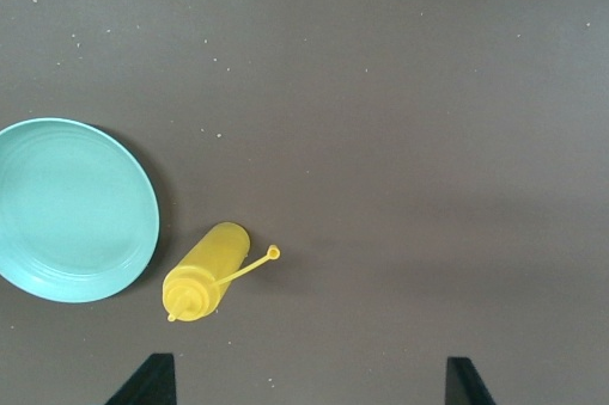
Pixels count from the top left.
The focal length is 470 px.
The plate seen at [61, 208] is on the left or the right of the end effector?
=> left
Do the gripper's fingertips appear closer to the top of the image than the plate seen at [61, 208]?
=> no
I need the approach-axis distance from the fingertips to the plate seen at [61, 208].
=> 33.9 centimetres
